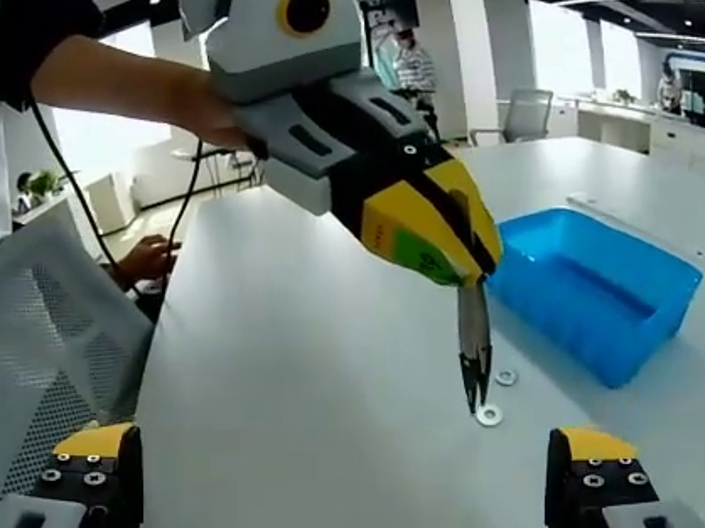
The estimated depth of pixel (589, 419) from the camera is 6.3 inches.
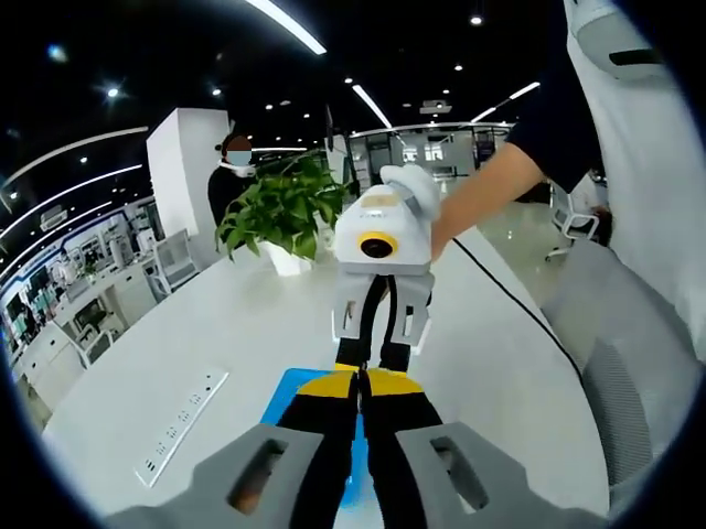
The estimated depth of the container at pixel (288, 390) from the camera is 10.4 inches.
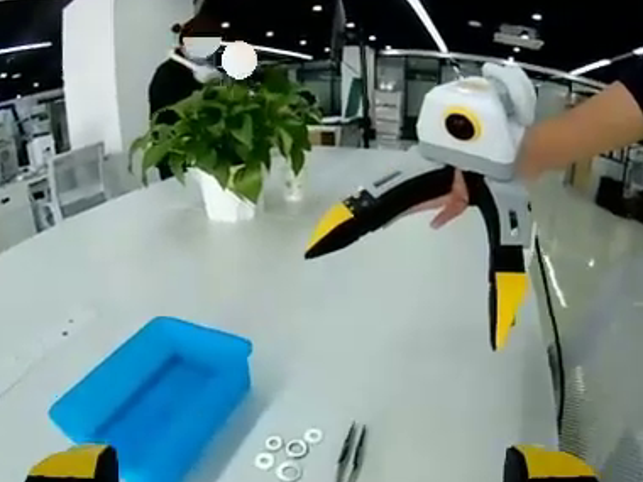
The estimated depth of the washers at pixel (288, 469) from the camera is 9.3 inches.
